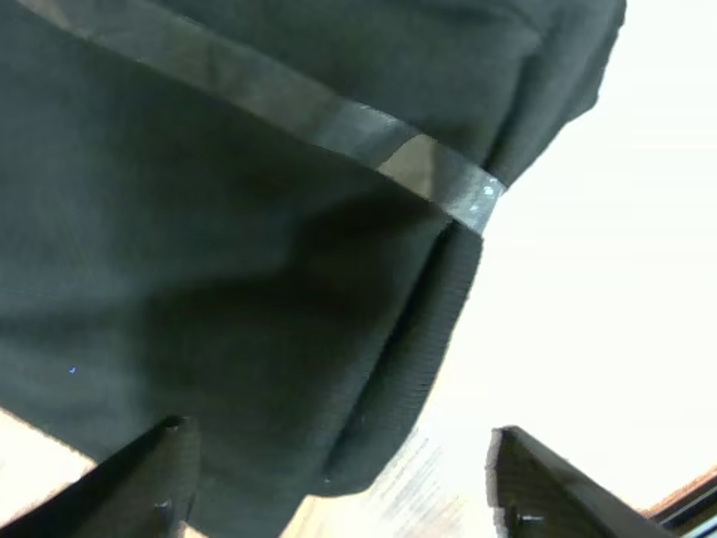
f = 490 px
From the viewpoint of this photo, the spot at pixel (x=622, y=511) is six centimetres away.
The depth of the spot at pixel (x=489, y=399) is twenty-eight centimetres.
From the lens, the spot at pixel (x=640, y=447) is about thirty centimetres away.
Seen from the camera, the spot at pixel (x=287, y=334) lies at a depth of twenty centimetres.
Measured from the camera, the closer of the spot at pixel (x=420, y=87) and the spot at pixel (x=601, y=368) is the spot at pixel (x=420, y=87).
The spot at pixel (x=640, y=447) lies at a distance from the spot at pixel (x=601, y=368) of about seven centimetres.
